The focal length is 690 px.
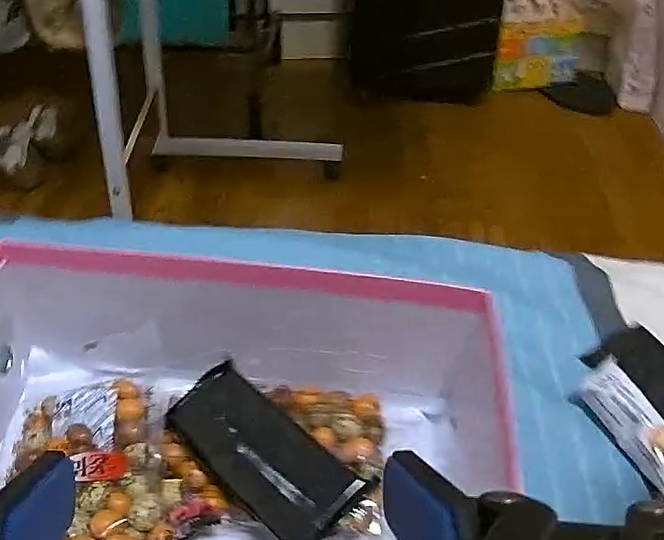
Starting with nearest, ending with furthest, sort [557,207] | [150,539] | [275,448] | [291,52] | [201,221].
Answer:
[150,539] < [275,448] < [201,221] < [557,207] < [291,52]

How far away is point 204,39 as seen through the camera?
1.395 metres

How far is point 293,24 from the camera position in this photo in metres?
1.670

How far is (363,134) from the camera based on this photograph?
4.918ft

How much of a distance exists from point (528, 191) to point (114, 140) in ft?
2.817

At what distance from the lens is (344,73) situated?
1.706m

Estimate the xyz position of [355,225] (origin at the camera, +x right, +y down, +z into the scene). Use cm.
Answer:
(4.5, -8.3, 127.4)

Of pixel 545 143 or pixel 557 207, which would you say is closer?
pixel 557 207

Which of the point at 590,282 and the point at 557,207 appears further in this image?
the point at 557,207

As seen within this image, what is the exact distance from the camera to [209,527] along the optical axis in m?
0.361

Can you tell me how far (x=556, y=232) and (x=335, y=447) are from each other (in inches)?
41.44

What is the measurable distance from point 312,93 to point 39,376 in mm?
1305

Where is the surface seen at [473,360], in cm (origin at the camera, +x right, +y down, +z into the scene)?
(8.1, 5.0, 38.1)

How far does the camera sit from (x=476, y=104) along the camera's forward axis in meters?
1.647

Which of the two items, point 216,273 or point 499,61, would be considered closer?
point 216,273

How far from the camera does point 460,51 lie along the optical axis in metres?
1.527

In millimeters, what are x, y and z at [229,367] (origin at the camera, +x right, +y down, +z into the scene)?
(-59, 57, 393)

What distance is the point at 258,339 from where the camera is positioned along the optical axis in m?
0.403

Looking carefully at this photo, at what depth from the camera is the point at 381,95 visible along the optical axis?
1632 mm

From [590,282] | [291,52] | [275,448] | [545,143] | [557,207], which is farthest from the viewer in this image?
[291,52]

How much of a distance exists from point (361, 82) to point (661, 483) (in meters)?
1.313

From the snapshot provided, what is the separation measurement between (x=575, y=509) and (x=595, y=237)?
1024 millimetres

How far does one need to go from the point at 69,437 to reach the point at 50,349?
94 mm
